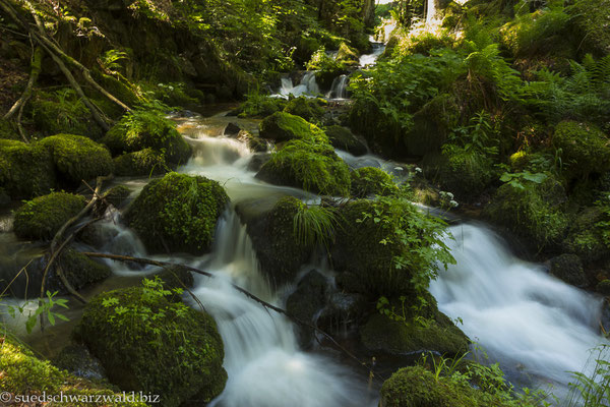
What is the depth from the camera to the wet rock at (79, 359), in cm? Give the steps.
Opposite edges: (57, 354), (105, 378)
Physical size parallel to the image plane ≈ 38.3 cm
Size in pixels = √((105 - 57)² + (378 - 354)²) = 54 px
Focal length ≈ 360 px
Distance = focal length × physical size / size in pixels = 360 × 38.3 / 54 = 255.3 cm
